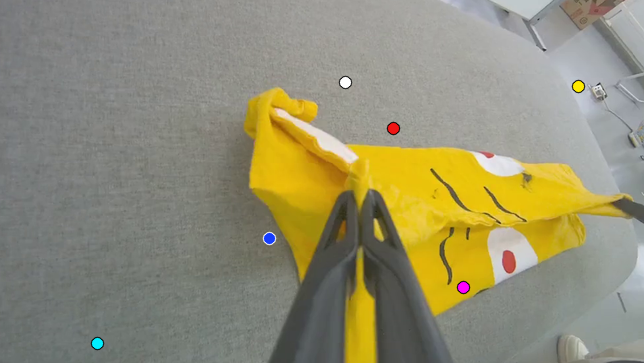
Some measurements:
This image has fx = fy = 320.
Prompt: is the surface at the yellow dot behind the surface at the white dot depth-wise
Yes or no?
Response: Yes

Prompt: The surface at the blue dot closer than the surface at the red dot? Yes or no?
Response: Yes

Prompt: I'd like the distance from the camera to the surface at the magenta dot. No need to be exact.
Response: Approximately 263 mm

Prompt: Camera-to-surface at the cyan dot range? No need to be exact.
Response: Approximately 165 mm

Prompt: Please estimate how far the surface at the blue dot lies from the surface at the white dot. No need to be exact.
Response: Approximately 159 mm

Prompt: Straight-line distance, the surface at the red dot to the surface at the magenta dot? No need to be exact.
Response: Approximately 153 mm

